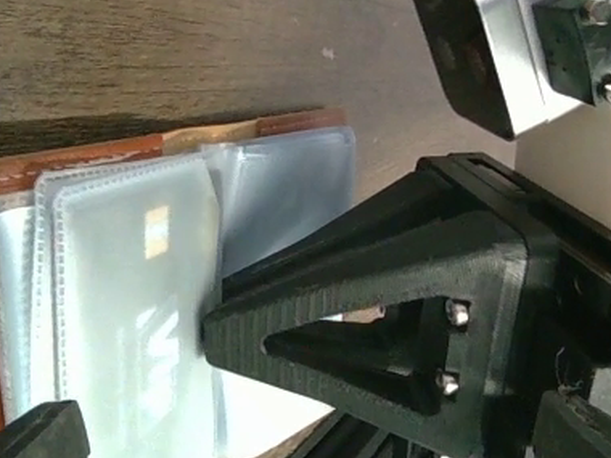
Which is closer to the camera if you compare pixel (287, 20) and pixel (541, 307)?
pixel (541, 307)
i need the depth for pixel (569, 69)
0.142 m
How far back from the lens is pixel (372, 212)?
0.182 m
